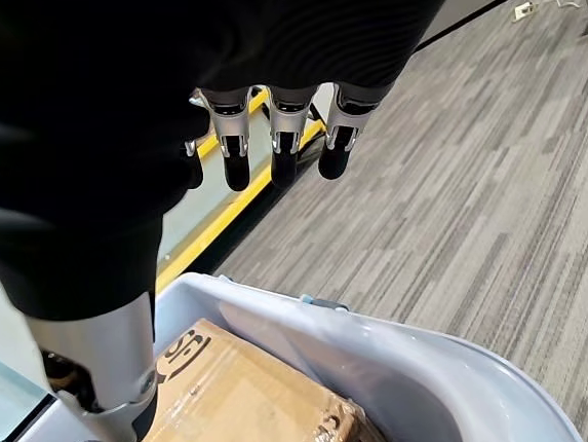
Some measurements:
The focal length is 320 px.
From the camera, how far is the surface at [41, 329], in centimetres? 5.6
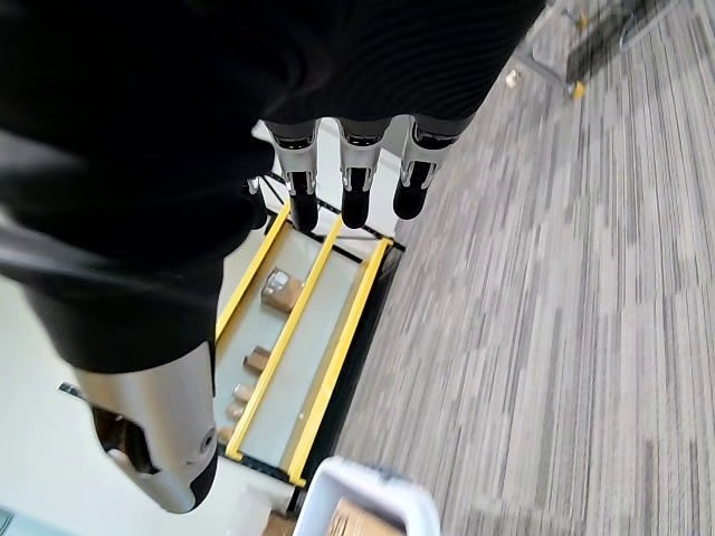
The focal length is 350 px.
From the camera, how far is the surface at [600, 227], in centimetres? 84.0
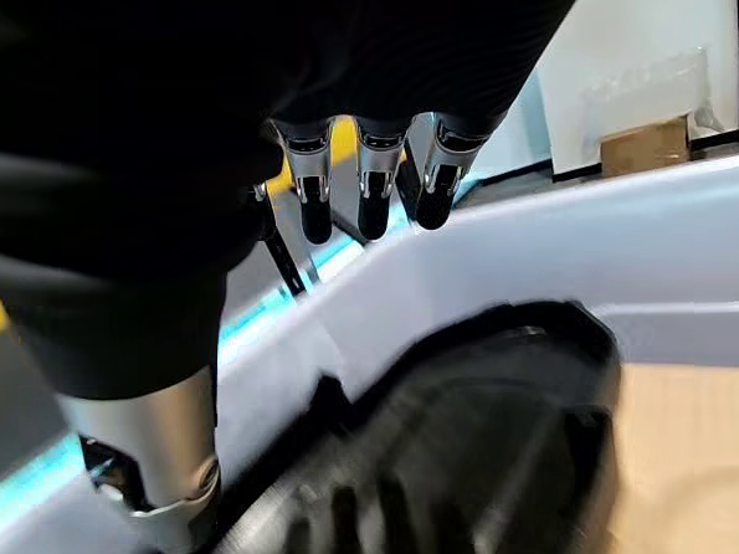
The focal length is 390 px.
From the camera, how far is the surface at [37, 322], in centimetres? 5.0
